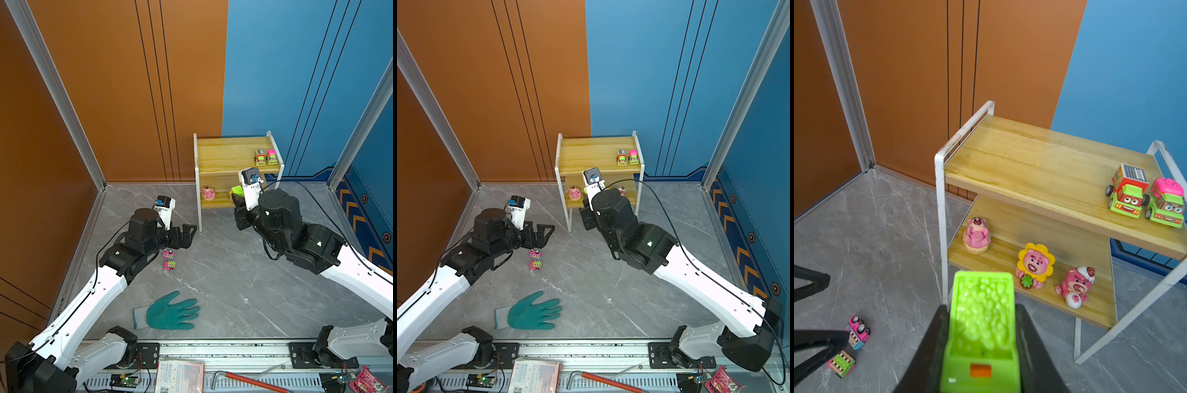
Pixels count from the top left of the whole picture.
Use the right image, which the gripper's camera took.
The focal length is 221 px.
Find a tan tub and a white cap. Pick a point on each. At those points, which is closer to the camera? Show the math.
Tan tub: at (976, 236), depth ≈ 38.6 cm
White cap: at (1086, 272), depth ≈ 32.3 cm
Compare the depths: 32.3 < 38.6
Closer: white cap
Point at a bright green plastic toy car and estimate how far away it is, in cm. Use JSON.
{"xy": [983, 343], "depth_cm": 7.7}
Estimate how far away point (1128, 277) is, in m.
0.583
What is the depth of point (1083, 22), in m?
0.398
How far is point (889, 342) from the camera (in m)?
0.429
